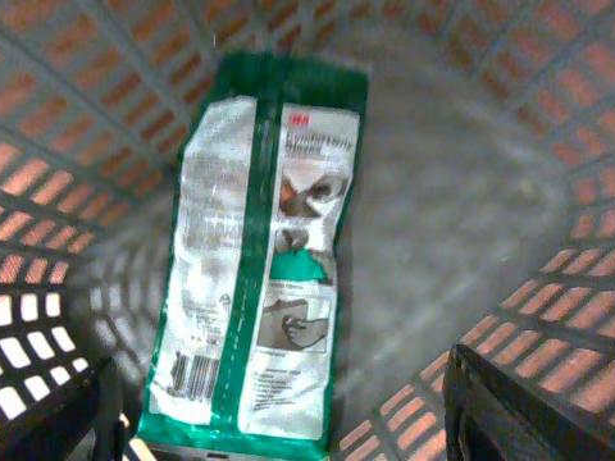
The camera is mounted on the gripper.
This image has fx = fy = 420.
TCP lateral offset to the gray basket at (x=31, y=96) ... 11.3 cm left
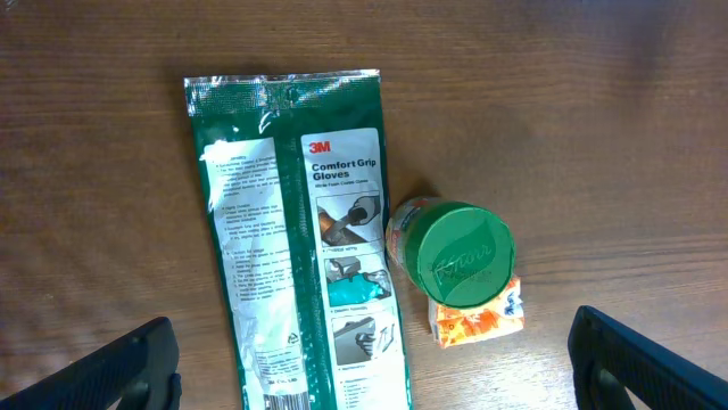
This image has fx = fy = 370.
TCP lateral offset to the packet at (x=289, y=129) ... 5.5 cm left
